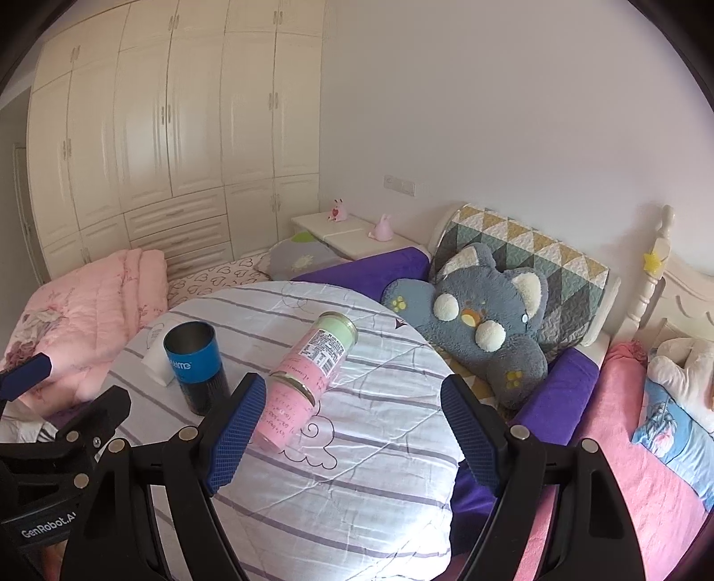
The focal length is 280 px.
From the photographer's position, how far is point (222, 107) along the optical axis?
1.39 meters

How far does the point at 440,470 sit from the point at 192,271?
2.12 meters

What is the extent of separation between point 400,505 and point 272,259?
4.506 ft

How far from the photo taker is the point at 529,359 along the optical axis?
2.006ft

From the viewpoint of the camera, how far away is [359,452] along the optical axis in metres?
0.28

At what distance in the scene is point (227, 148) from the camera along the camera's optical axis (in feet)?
5.16

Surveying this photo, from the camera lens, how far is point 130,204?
1.33 m

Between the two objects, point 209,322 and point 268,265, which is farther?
point 268,265

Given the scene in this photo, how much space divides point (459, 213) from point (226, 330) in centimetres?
95.7

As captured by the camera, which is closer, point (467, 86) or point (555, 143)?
point (555, 143)

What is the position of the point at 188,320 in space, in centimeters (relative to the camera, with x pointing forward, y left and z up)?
(45.5, 30.9, -2.6)

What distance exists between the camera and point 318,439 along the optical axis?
28.8 cm

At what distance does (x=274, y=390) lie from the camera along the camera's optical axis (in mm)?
279

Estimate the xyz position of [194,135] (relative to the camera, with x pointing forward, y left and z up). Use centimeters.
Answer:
(138.5, 107.6, 116.7)

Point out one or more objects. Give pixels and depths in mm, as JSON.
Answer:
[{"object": "grey plush cat", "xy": [482, 326], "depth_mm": 745}]

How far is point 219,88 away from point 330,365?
6.686ft

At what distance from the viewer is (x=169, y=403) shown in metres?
0.30

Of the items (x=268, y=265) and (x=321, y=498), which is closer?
(x=321, y=498)
